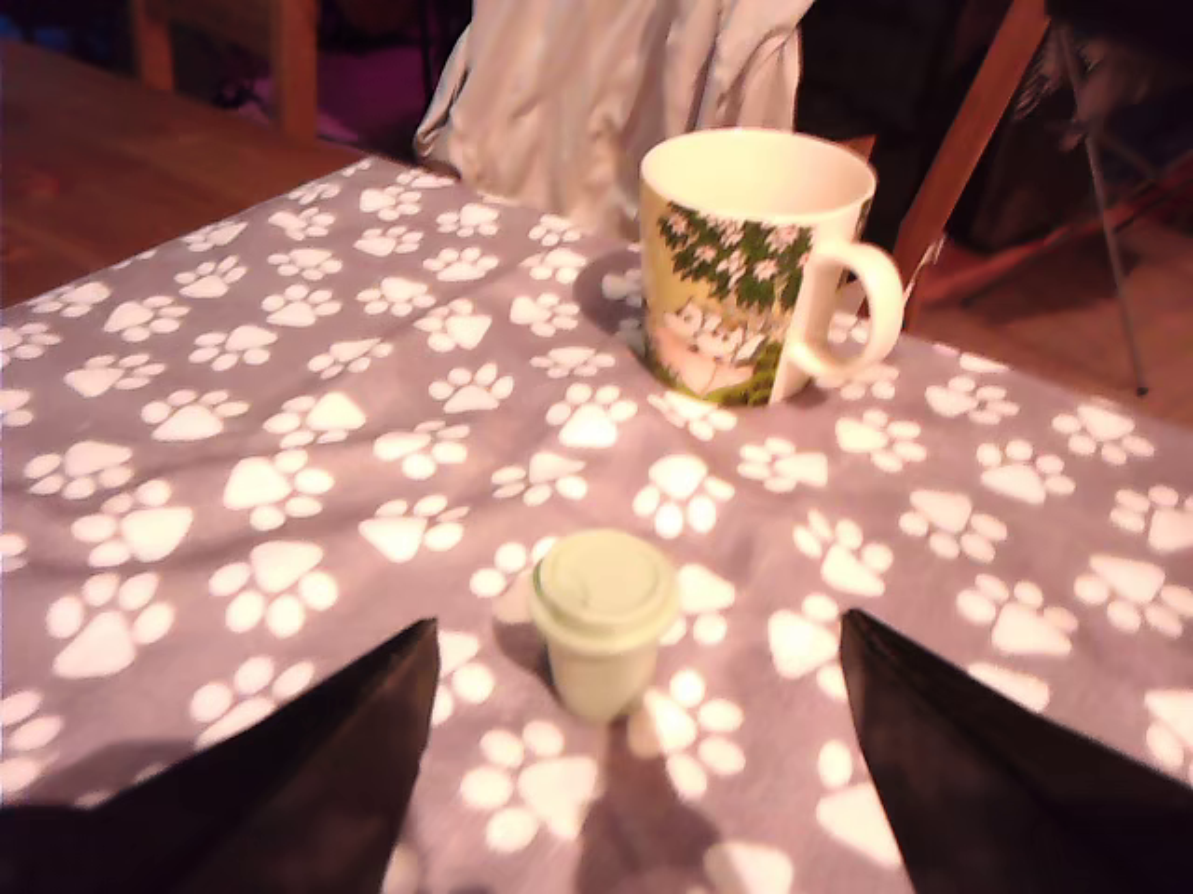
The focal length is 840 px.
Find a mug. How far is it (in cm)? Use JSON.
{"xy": [752, 222], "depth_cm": 27.0}
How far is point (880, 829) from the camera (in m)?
0.19
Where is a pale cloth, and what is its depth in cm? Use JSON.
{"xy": [556, 94], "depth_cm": 59.9}
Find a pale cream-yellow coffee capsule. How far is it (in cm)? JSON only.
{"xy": [606, 596], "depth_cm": 19.1}
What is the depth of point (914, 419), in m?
0.32
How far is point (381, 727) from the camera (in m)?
0.10
